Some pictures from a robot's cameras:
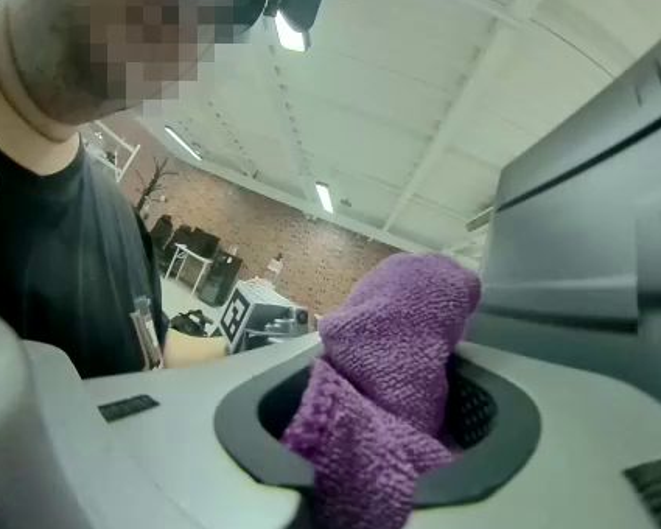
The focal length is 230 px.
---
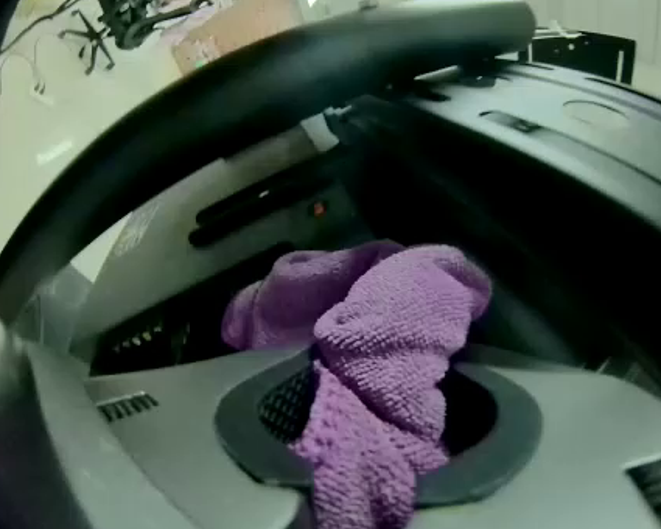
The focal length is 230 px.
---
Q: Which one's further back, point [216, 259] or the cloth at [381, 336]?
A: point [216, 259]
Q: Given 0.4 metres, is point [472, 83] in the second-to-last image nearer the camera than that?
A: no
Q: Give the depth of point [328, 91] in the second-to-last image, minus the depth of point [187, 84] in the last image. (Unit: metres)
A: 1.73 metres
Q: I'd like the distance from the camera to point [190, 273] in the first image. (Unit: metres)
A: 4.78 metres
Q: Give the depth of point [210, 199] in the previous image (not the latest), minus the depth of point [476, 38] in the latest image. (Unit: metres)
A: 4.70 metres
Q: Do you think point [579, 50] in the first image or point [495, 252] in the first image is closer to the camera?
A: point [495, 252] in the first image
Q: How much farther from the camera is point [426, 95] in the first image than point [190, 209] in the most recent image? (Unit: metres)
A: 1.17 metres
